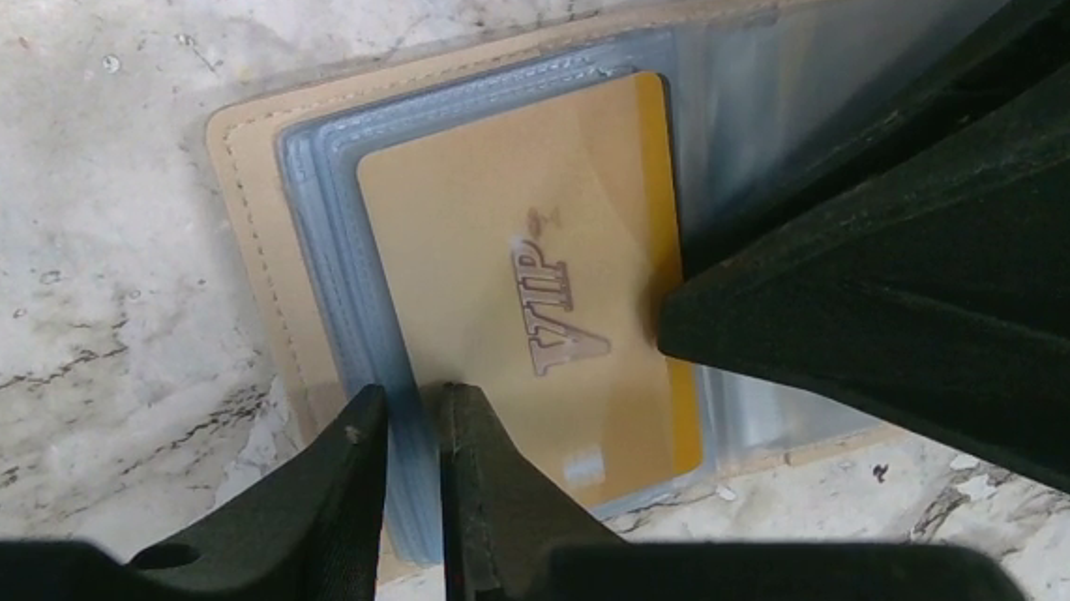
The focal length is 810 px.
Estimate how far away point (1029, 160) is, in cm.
9.8
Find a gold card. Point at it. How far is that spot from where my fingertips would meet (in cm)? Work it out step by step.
Where the fingertips would meet: pixel (415, 401), depth ≈ 14.9 cm
Gold card: pixel (521, 201), depth ≈ 14.2 cm
Forward = object depth − fingertip depth = 14.2 − 14.9 = -0.7 cm
Right of the fingertips ≈ 1.9 cm
Down from the fingertips ≈ -3.6 cm
Total distance = √(forward² + right² + down²) = √((-0.7)² + 1.9² + (-3.6)²) = 4.1 cm
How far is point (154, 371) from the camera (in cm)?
15.0
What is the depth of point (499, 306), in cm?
14.8
